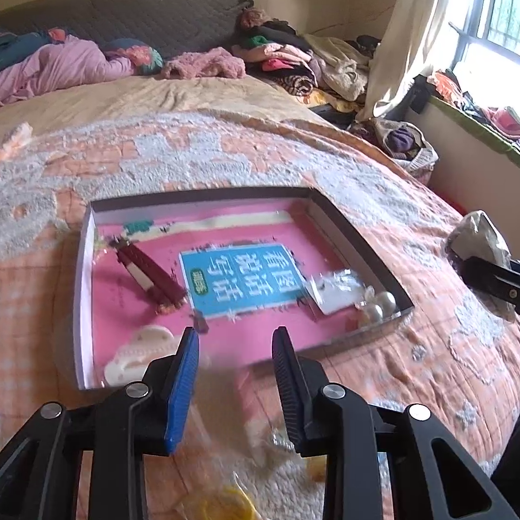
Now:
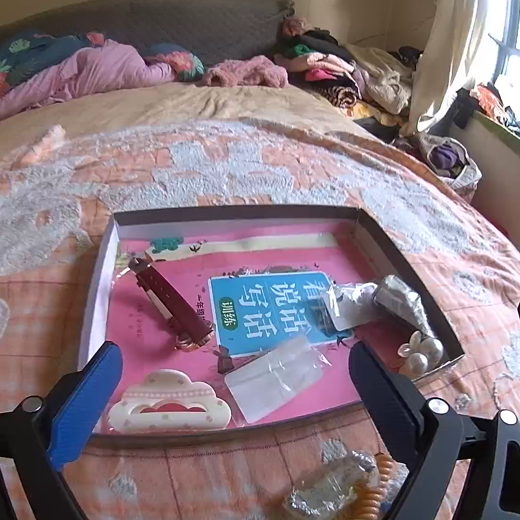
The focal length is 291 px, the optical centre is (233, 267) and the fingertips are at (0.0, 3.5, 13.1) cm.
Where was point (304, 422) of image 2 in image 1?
[274, 370]
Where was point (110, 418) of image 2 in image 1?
[105, 374]
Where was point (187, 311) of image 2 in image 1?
[165, 279]
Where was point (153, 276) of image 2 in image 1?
[133, 251]
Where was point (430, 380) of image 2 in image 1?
[385, 332]
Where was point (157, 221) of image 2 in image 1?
[128, 207]
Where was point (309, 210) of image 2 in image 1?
[266, 191]
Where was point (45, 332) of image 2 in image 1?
[35, 312]
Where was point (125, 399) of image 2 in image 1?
[117, 358]
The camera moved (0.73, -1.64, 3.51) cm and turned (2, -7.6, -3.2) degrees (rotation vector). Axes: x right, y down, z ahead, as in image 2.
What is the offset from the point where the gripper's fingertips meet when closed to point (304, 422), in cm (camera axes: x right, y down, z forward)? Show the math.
In image 1: (274, 370)
Lens distortion: too large to triangulate
Depth by eye ≈ 16.6 cm
Right of the camera ≈ 4.7 cm
Down from the camera ≈ 10.2 cm
Offset = (right, down, depth) − fingertips = (4.7, 10.2, 16.6) − (0.0, 3.5, 13.1) = (4.7, 6.7, 3.5) cm
Would closing now pinch that exact spot? no
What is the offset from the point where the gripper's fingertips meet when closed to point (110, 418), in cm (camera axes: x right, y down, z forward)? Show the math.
In image 1: (105, 374)
Lens distortion: too large to triangulate
Depth by eye ≈ 14.9 cm
Right of the camera ≈ -7.5 cm
Down from the camera ≈ 9.2 cm
Offset = (right, down, depth) − fingertips = (-7.5, 9.2, 14.9) − (0.0, 3.5, 13.1) = (-7.5, 5.7, 1.8) cm
Would closing now pinch that exact spot? no
